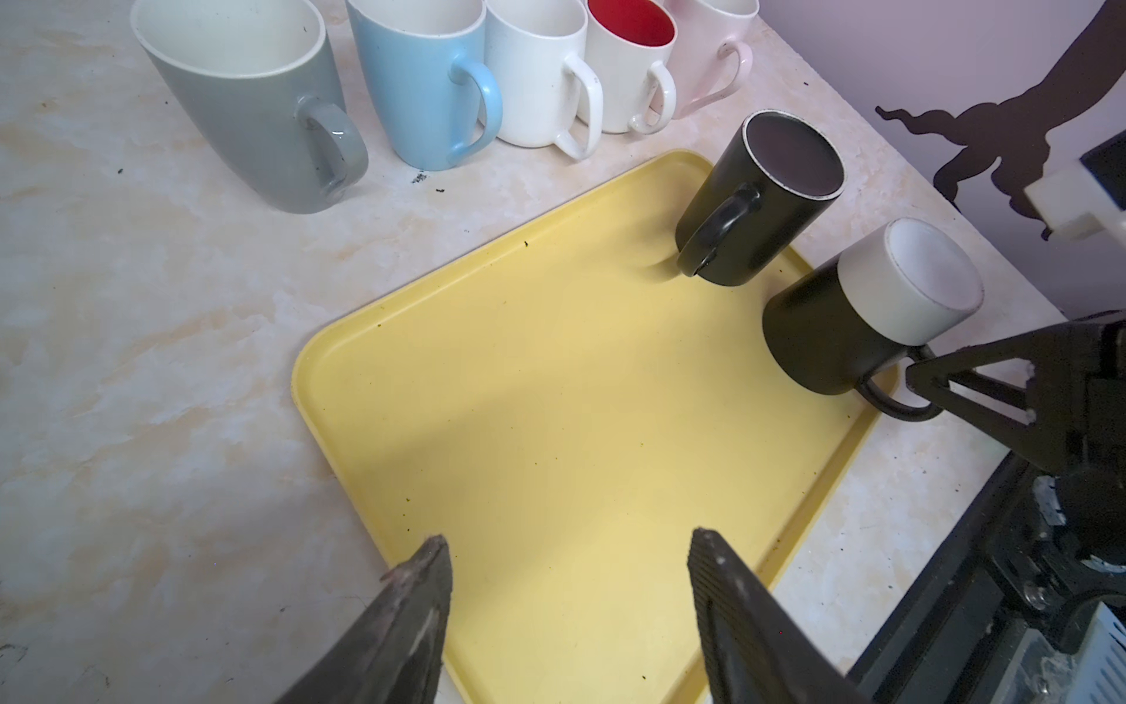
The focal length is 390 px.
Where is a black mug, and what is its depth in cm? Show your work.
Position in the image: (776, 179)
Endpoints: (709, 174), (798, 233)
Size in pixels = √((798 − 709)² + (233 − 174)²) = 107 px
Actual size ≈ 7.2 cm
Distance = focal length × actual size ÷ size in pixels = 390 × 7.2 ÷ 107 = 26.2 cm
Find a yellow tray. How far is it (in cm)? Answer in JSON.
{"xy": [553, 406], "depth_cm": 25.4}
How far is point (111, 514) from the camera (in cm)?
18.3
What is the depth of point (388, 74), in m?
0.243
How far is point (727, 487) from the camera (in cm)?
25.8
